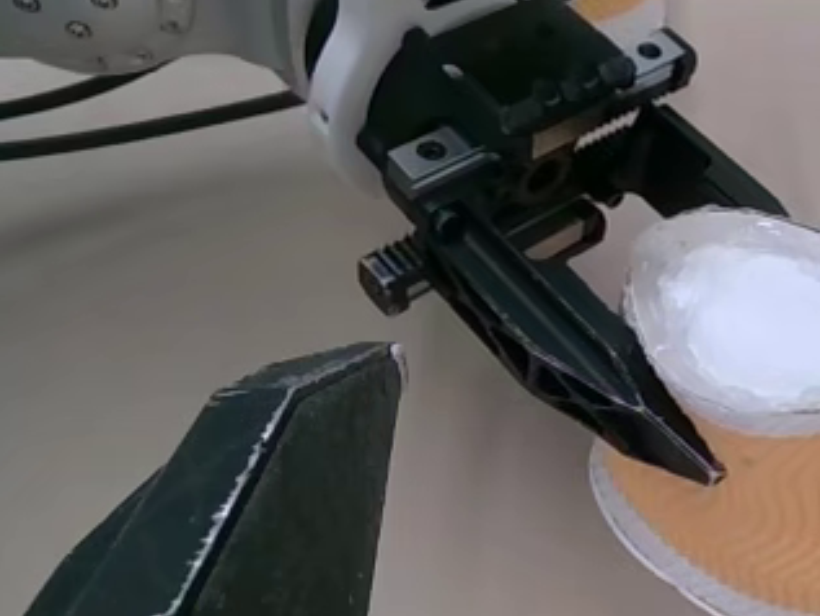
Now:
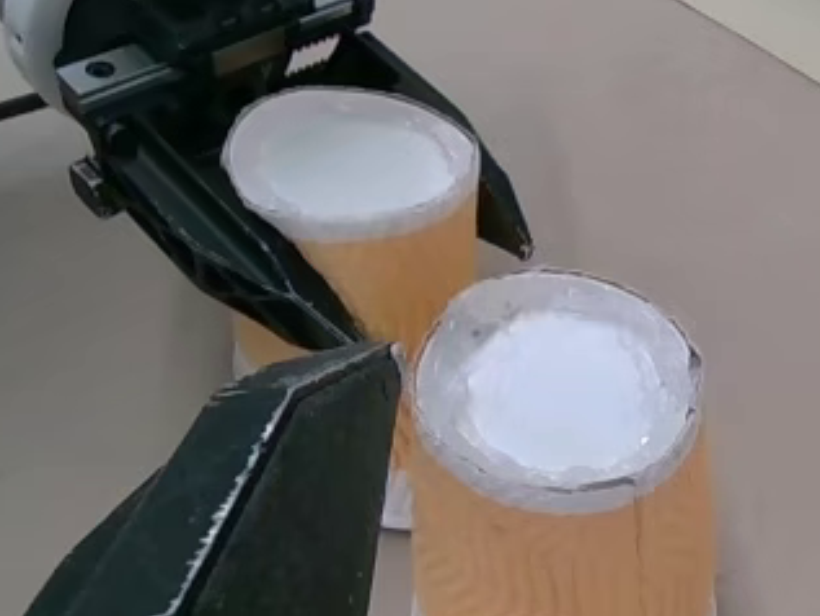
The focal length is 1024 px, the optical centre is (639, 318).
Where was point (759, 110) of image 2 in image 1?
out of view
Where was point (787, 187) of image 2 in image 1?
out of view
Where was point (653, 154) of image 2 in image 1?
out of view
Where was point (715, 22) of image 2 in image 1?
out of view
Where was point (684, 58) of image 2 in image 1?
out of view
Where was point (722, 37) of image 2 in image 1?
out of view
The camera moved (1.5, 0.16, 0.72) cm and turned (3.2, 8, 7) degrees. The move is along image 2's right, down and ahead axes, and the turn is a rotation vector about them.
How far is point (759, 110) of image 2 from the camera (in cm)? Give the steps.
Same point in image 1: out of view, so can't triangulate
Estimated depth ≈ 39.9 cm
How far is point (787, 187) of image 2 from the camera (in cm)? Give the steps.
Same point in image 1: out of view, so can't triangulate
Estimated depth ≈ 36.6 cm
